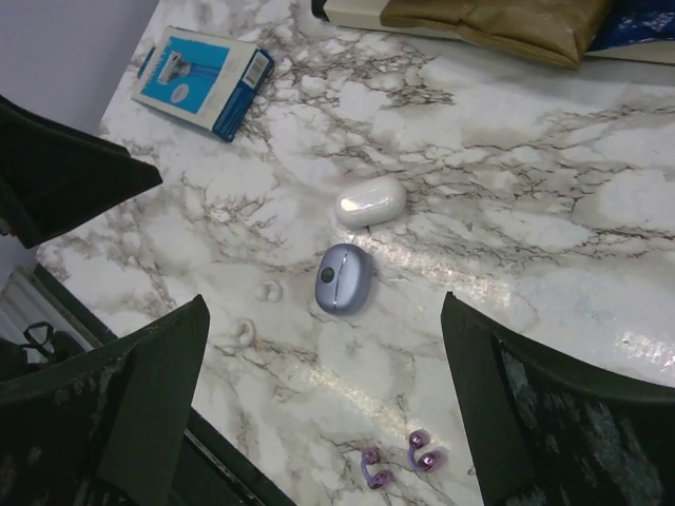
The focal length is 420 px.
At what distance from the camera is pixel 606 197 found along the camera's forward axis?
29.6 centimetres

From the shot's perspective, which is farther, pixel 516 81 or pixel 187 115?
pixel 187 115

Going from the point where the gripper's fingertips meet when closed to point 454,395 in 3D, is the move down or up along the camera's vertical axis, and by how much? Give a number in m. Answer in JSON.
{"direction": "down", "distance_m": 0.087}

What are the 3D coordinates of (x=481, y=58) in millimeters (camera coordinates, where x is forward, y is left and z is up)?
(369, -127, 177)

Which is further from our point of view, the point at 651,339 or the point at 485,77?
the point at 485,77

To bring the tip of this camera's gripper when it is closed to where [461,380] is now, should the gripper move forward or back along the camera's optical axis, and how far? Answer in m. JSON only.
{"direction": "back", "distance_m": 0.022}

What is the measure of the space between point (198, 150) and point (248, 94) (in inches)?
3.85

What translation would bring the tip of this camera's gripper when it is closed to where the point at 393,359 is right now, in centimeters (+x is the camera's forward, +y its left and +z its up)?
(19.1, -5.0, -6.6)

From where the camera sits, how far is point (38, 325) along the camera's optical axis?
52.9cm

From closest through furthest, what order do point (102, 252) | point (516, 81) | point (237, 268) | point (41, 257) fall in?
point (516, 81), point (237, 268), point (102, 252), point (41, 257)

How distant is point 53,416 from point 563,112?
0.368m

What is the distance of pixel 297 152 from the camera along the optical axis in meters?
0.442

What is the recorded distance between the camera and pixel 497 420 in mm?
98

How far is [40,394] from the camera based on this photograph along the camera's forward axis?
70 mm

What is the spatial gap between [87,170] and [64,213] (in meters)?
0.028

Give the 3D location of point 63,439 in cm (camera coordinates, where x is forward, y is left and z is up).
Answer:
(7.2, 4.8, -3.2)

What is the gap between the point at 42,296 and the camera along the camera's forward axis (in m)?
0.611

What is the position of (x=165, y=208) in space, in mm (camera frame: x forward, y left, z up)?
(525, 223, 60)

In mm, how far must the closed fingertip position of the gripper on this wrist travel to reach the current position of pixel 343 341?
224

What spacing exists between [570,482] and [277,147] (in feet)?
1.421

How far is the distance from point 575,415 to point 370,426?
0.294 metres

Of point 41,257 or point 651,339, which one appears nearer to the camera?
point 651,339

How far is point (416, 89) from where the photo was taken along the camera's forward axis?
393 mm

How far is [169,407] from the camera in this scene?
0.114 metres

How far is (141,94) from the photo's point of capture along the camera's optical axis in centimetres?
55.3

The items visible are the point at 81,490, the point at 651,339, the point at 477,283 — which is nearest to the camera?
the point at 81,490
